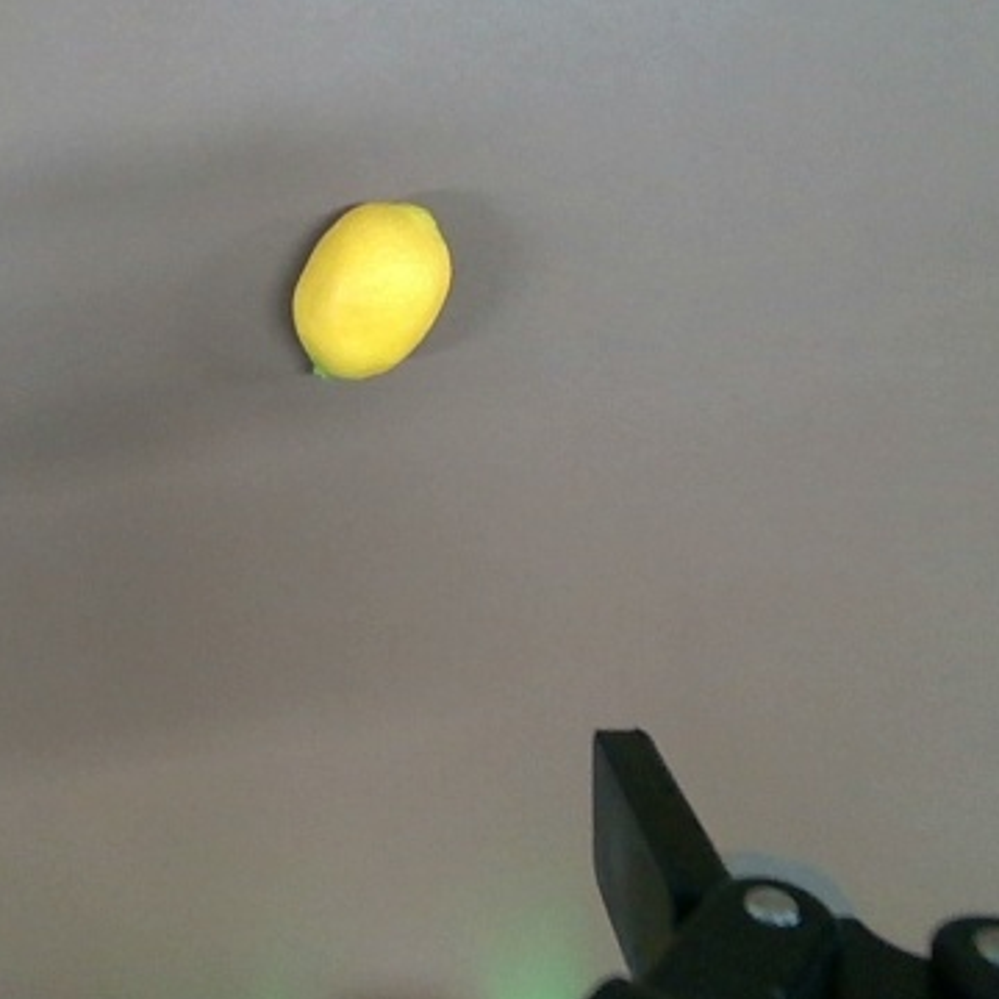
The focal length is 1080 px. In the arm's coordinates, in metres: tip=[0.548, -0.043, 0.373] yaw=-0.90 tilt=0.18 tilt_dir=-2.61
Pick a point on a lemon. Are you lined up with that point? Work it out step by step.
Lemon: at (373, 289)
Going straight down, the gripper lands at: (336, 278)
Offset right in the picture ≈ 0.015 m
Offset up in the picture ≈ -0.005 m
Picture right, in the arm's axes = (cos(yaw), sin(yaw)) = (cos(-0.90), sin(-0.90)) = (0.622, -0.783)
Picture up, in the arm's axes = (-sin(yaw), cos(yaw)) = (0.783, 0.622)
Move = offset right × picture right + offset up × picture up = 0.015 × (0.622, -0.783) + (-0.005) × (0.783, 0.622) = (0.005, -0.015) m
Target = tip + move = (0.548, -0.043) + (0.005, -0.015) = (0.553, -0.058) m
Distance to move = √(0.005² + (-0.015)²) = 0.016 m
Lined up (within 0.02 m)? 0.016 < 0.02, so yes
